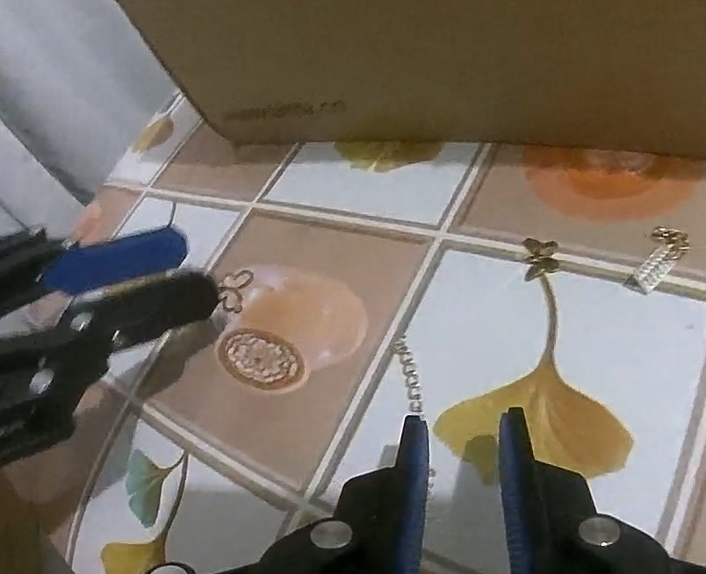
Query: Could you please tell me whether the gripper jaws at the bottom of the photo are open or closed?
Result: Open
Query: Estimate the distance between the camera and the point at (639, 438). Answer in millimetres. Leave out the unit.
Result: 117
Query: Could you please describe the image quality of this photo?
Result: Somewhat soft and grainy
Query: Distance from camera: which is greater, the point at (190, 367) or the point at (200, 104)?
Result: point at (200, 104)
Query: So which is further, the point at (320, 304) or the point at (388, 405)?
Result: point at (320, 304)
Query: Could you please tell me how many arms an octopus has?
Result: An octopus has eight arms.
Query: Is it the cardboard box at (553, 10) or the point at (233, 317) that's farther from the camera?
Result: point at (233, 317)
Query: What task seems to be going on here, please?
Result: Picking up small jewelry pieces
